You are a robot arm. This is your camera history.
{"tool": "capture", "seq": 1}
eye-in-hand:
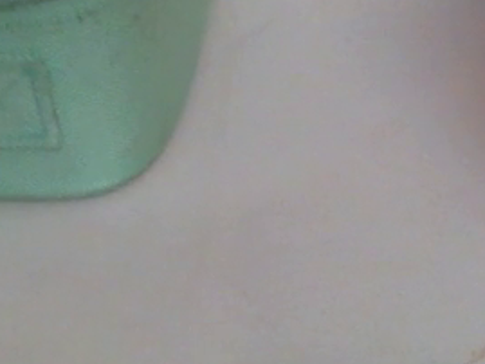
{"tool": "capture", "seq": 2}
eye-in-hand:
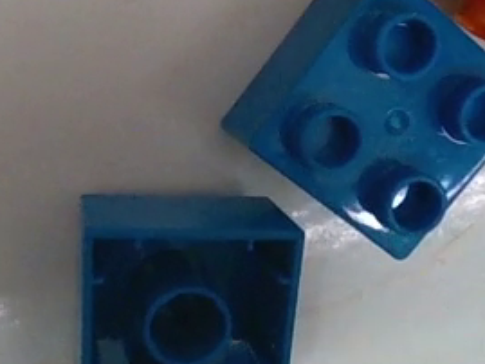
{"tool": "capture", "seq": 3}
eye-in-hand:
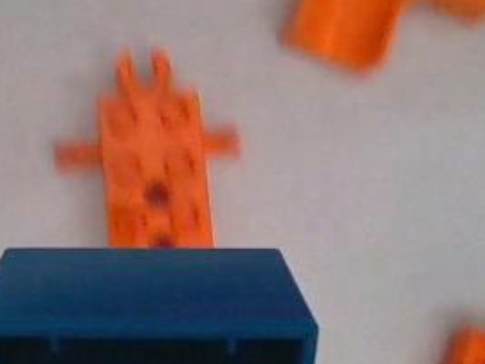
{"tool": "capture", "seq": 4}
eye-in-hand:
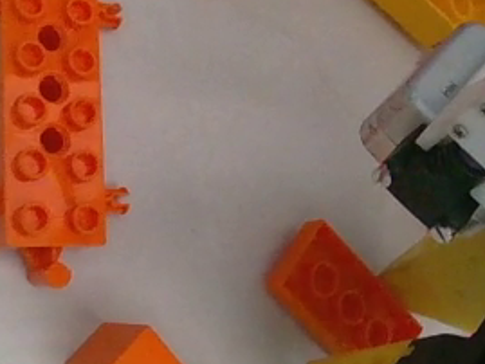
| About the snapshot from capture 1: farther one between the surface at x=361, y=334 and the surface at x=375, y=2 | The surface at x=375, y=2 |
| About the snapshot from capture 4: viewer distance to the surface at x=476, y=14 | 32.9 centimeters |
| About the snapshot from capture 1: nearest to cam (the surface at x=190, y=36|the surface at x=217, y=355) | The surface at x=217, y=355 |
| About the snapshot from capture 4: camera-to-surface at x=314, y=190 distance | 28.5 centimeters |
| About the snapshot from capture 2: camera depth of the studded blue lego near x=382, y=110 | 10.6 centimeters |
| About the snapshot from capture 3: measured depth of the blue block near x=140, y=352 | 7.2 centimeters |
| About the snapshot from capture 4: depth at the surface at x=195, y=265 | 24.9 centimeters |
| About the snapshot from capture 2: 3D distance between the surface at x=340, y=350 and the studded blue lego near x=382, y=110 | 5.3 centimeters |
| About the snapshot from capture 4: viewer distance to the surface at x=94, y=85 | 21.6 centimeters |
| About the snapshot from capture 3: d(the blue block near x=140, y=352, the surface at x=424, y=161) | 19.8 centimeters |
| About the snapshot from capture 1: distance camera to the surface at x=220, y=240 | 22.4 centimeters |
